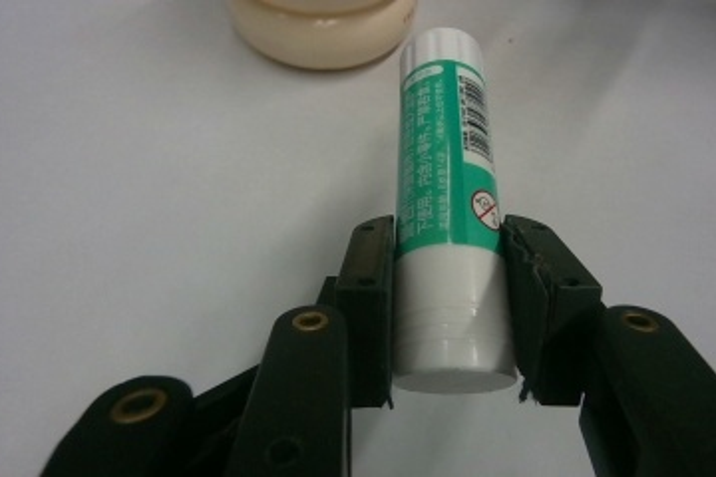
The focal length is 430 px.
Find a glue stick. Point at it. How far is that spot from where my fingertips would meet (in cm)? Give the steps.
Where the fingertips would meet: pixel (444, 267), depth ≈ 11.4 cm
Glue stick: pixel (452, 342), depth ≈ 7.1 cm
Ahead = object depth - fingertip depth = 7.1 - 11.4 = -4.3 cm
Right of the fingertips ≈ -0.2 cm
Down from the fingertips ≈ 1.0 cm
Total distance = √(ahead² + right² + down²) = √((-4.3)² + (-0.2)² + 1.0²) = 4.4 cm
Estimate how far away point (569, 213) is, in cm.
20.2
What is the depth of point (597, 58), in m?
0.260
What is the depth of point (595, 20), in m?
0.279
